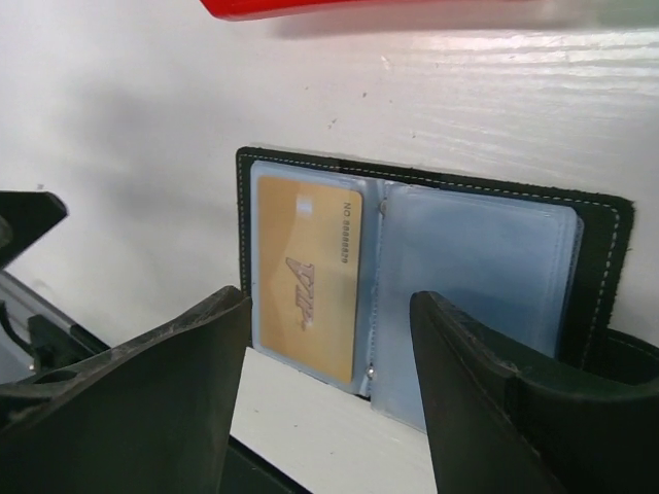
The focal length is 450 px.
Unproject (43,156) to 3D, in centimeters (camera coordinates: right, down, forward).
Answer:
(-21.8, -6.9, 33.8)

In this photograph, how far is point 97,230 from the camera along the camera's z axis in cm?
31.4

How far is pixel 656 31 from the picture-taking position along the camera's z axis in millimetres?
116

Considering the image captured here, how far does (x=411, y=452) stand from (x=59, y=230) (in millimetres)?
312

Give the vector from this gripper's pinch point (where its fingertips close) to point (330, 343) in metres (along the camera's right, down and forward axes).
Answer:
(0.001, 0.025, 0.049)

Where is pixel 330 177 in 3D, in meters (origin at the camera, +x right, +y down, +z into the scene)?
(0.000, -0.028, 0.179)

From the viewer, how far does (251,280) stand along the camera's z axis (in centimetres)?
22.3

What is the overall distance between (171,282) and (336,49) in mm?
174

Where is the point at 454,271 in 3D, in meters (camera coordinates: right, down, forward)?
(0.044, 0.009, 0.157)

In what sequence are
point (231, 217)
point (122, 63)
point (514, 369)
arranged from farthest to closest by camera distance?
point (122, 63) → point (231, 217) → point (514, 369)

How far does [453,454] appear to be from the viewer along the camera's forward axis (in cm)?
9.9

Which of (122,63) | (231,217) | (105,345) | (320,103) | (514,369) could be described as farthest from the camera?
(105,345)

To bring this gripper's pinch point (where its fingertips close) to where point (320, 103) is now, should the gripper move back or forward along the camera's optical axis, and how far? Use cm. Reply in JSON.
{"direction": "forward", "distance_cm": 3.3}

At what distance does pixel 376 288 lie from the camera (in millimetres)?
178

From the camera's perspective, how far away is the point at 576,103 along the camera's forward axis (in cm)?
13.0

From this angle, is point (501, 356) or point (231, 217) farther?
point (231, 217)

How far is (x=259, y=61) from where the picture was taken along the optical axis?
0.196m

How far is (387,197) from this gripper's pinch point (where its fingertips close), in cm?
4.6

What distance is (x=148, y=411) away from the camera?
7.2cm

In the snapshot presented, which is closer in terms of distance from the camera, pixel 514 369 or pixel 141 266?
pixel 514 369

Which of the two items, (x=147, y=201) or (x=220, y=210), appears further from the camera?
(x=147, y=201)

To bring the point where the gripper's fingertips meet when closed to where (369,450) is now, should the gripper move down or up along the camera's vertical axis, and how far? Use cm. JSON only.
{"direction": "down", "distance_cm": 7.9}

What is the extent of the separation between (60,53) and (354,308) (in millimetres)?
266

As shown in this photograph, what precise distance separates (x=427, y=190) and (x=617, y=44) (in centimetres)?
6.8

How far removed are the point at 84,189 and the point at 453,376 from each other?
0.982ft

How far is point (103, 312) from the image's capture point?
33.7 cm

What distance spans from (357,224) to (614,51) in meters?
0.098
